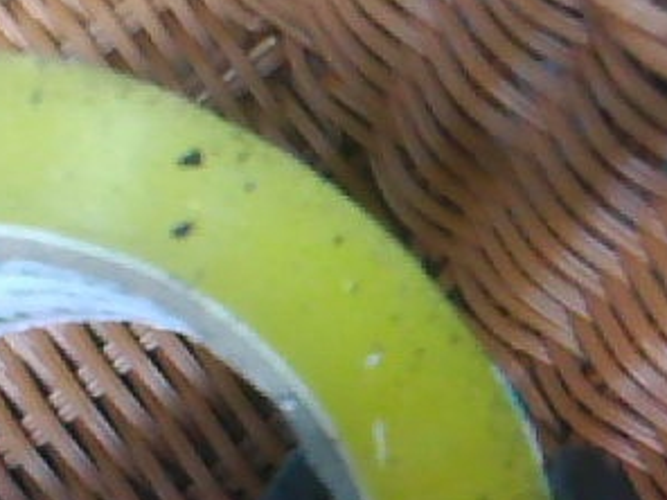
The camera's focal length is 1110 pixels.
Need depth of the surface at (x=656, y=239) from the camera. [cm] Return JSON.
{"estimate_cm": 13.6}
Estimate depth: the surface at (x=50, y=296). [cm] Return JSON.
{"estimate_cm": 12.0}
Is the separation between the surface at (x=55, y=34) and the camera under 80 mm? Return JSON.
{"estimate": false}
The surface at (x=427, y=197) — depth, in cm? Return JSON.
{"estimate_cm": 16.4}
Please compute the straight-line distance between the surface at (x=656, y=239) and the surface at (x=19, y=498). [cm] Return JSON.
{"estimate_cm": 10.2}
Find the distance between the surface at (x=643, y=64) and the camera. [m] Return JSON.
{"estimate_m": 0.121}
